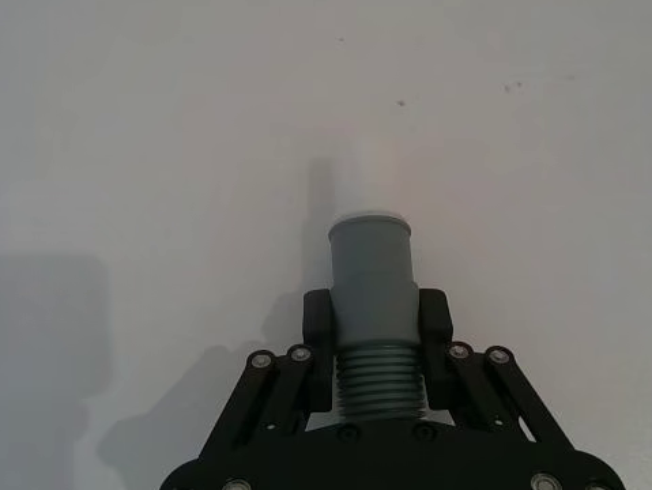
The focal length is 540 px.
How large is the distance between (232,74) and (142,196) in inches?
2.36

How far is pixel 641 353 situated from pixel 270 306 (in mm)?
128

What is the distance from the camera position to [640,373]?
0.175 m

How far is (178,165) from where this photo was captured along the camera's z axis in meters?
0.195

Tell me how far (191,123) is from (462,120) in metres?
0.104

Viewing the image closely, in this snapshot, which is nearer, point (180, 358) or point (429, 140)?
point (180, 358)

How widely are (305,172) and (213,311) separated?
0.060 metres

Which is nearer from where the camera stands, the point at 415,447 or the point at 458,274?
the point at 415,447

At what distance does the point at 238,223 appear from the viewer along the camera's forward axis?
18.9cm

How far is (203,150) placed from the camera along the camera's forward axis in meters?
0.198

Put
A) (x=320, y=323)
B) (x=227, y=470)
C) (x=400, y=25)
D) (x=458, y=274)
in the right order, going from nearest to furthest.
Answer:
(x=227, y=470) → (x=320, y=323) → (x=458, y=274) → (x=400, y=25)

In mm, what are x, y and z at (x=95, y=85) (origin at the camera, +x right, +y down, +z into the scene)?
(-86, -60, 205)

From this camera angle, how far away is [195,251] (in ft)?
0.607

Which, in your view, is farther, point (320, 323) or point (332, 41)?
point (332, 41)

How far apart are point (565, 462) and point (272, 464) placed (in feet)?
0.190

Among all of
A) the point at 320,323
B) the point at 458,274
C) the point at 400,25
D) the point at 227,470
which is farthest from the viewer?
the point at 400,25

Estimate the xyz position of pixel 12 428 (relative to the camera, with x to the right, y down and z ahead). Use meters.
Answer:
(-0.093, 0.055, 0.163)

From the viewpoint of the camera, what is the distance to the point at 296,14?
0.222 m

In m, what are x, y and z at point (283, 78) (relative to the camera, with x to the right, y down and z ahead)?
(-0.016, -0.065, 0.211)

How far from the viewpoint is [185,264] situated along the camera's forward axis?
0.183 m

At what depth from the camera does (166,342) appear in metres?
0.174

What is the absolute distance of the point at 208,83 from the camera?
208 millimetres

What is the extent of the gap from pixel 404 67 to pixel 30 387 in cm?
17.6
